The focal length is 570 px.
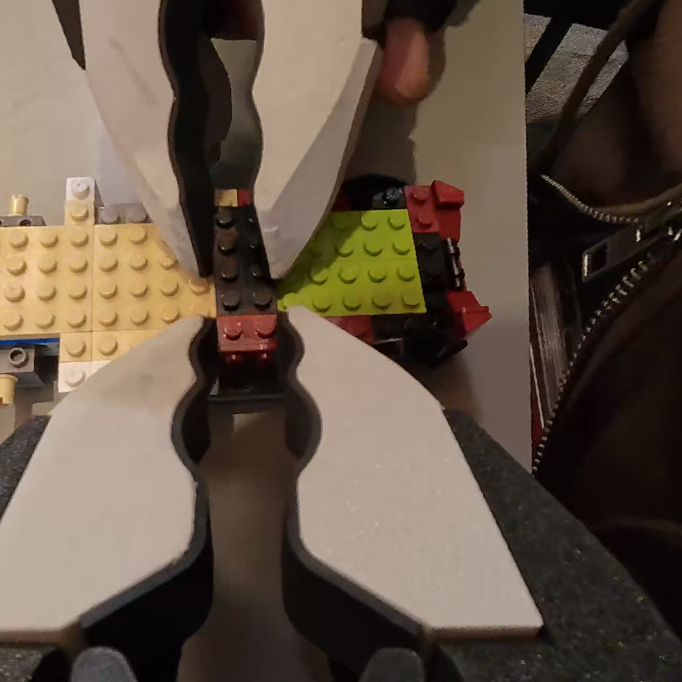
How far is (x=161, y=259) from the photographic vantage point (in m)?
0.149

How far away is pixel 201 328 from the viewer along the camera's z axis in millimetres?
115

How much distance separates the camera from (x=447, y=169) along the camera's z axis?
0.207 meters

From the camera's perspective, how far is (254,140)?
0.651 ft

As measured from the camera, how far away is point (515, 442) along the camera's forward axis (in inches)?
6.83

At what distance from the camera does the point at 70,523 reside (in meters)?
0.069

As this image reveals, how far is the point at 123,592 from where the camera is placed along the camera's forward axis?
0.062 meters

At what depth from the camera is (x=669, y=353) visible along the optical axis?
15.8cm

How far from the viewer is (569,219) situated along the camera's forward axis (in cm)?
20.5
